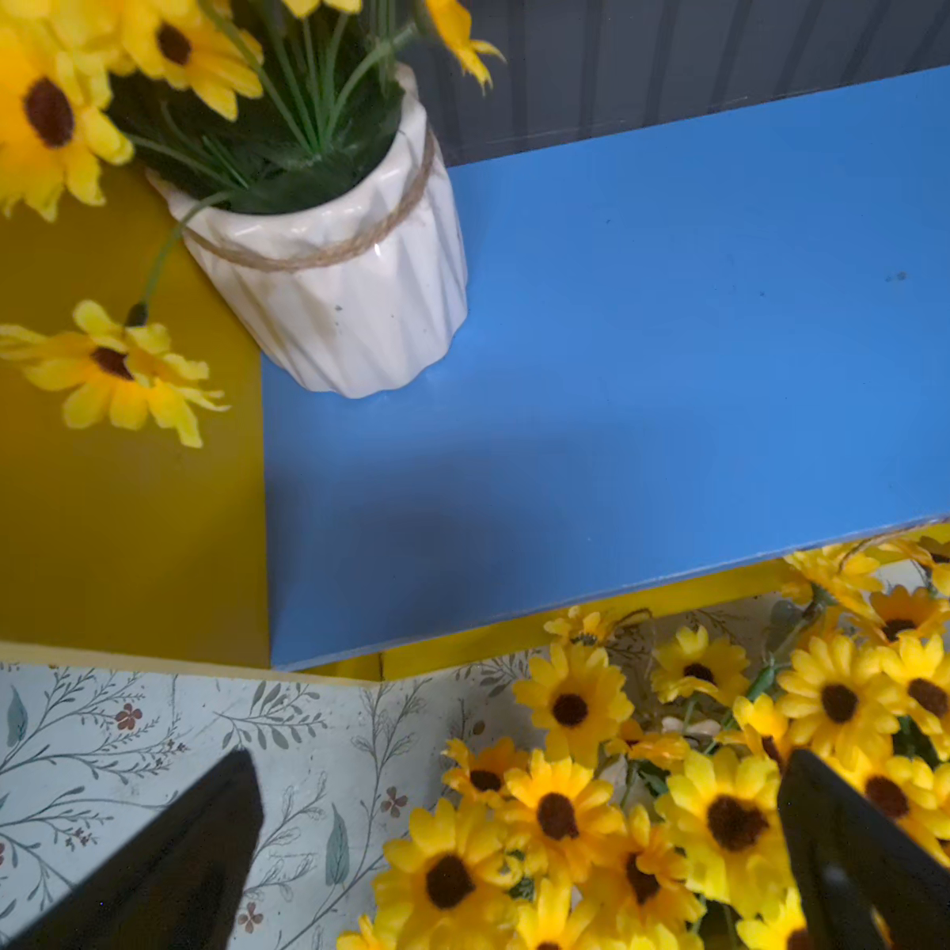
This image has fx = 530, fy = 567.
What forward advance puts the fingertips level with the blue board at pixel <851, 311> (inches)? 6.4
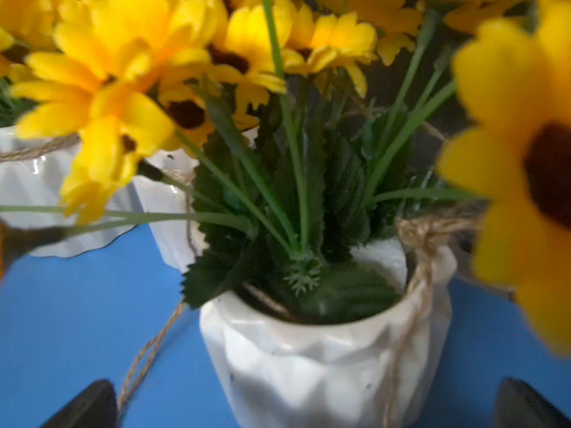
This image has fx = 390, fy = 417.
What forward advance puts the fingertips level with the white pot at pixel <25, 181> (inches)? 4.9
